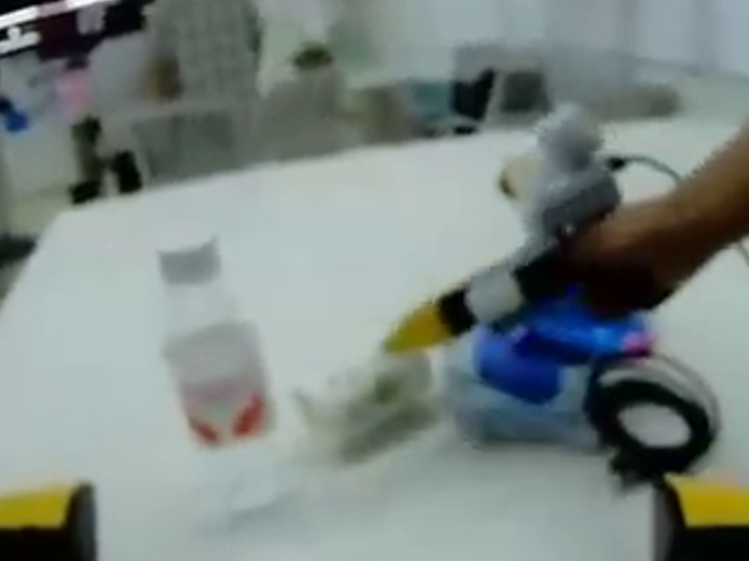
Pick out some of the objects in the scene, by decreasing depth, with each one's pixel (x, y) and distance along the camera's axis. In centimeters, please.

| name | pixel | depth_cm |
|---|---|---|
| white office chair | [507, 94] | 242.3 |
| white office chair | [186, 137] | 157.7 |
| blue plastic package | [526, 379] | 38.4 |
| black tape roll | [615, 389] | 36.0 |
| clear plastic bottle | [212, 353] | 24.9 |

